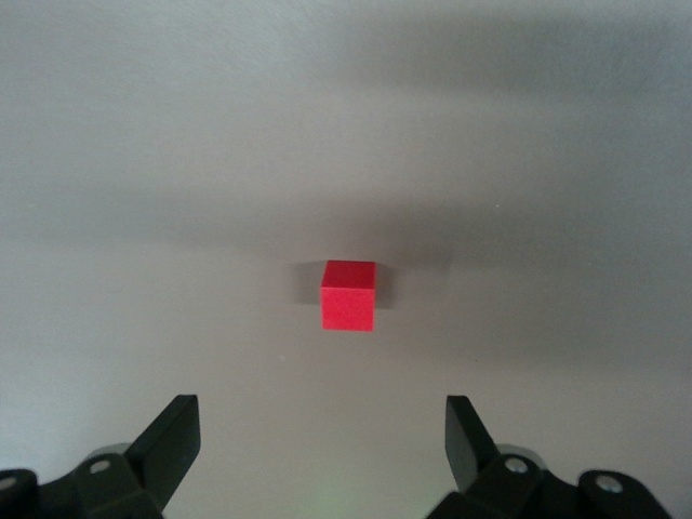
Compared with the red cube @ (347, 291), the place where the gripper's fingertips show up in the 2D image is lower.
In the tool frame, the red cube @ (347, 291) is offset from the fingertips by 0.9 centimetres right, 3.7 centimetres up and 9.9 centimetres forward.
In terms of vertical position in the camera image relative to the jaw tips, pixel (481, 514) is further down.
